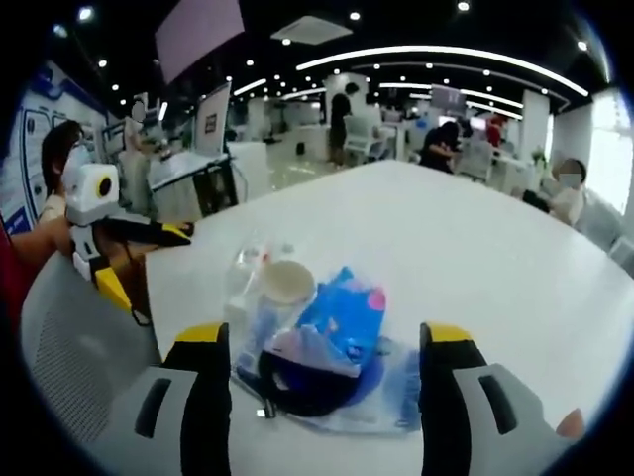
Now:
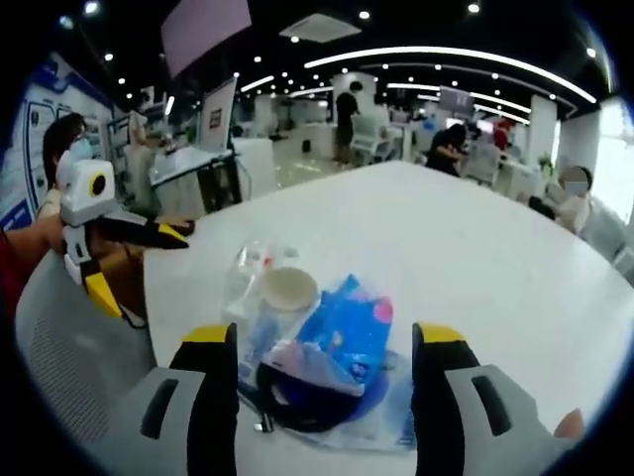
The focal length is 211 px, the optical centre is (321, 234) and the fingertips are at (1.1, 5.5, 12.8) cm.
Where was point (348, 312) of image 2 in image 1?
[343, 302]
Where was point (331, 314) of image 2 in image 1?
[326, 303]
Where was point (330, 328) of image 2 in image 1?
[326, 315]
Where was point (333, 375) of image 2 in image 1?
[330, 357]
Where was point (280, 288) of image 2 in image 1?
[279, 282]
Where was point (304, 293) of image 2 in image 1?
[302, 286]
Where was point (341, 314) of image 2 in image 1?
[336, 303]
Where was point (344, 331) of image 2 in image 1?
[339, 318]
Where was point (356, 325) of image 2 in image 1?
[351, 313]
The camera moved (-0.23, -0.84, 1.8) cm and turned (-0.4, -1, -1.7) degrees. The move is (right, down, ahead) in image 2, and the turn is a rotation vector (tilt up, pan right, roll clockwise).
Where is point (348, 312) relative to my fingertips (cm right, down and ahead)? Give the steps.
Same point in image 1: (343, 302)
Lens distortion: too large to triangulate
Estimated depth ≈ 22.1 cm
Right of the camera ≈ 3.0 cm
Down from the camera ≈ 8.7 cm
From the fingertips = (right, down, depth) - fingertips = (3.0, 8.7, 22.1) - (1.1, 5.5, 12.8) = (1.9, 3.2, 9.3) cm
Between the fingers? no
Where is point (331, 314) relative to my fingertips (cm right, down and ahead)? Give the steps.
Same point in image 1: (326, 303)
Lens distortion: too large to triangulate
Estimated depth ≈ 20.3 cm
Right of the camera ≈ 1.0 cm
Down from the camera ≈ 8.2 cm
From the fingertips = (right, down, depth) - fingertips = (1.0, 8.2, 20.3) - (1.1, 5.5, 12.8) = (-0.1, 2.7, 7.5) cm
Between the fingers? no
